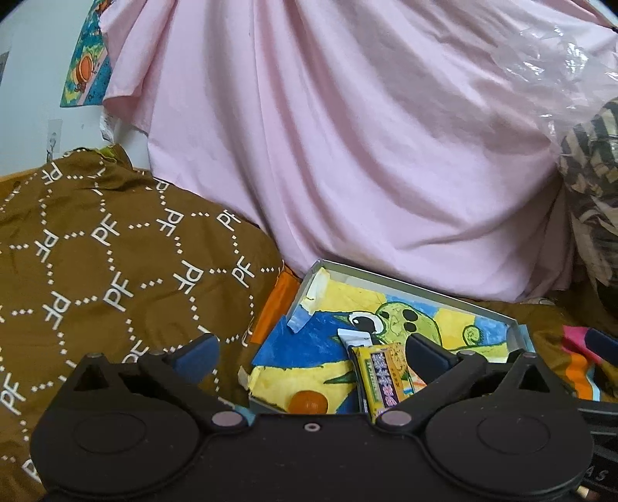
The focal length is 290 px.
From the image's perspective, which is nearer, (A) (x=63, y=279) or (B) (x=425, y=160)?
(A) (x=63, y=279)

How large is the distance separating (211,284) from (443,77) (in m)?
0.45

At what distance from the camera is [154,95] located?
37.7 cm

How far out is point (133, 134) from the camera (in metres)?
0.44

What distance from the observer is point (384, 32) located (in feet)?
1.08

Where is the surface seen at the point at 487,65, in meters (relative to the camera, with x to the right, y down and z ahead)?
(0.313, -0.359, 0.351)

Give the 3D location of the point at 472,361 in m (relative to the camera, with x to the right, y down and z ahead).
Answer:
(0.055, 0.033, 0.084)

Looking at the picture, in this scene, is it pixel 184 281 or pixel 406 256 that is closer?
pixel 184 281

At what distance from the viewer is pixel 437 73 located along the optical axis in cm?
35.1

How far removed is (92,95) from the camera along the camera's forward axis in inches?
15.90

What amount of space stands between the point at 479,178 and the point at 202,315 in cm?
46.6

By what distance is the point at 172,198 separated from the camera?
1.004 ft

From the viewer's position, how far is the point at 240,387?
274 millimetres

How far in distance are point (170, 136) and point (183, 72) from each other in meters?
0.11

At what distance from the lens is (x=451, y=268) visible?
0.44m

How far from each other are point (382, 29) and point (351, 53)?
0.228 ft

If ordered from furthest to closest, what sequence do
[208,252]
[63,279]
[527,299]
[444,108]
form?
[527,299] → [444,108] → [208,252] → [63,279]

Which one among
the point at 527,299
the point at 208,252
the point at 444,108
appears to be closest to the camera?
the point at 208,252

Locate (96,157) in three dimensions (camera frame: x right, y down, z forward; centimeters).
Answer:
(-28.2, -14.3, 28.0)

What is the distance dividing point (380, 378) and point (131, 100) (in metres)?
0.57

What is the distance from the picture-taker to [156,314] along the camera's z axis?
0.24 m

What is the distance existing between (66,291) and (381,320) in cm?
39.1

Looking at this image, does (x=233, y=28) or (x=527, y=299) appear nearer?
(x=233, y=28)
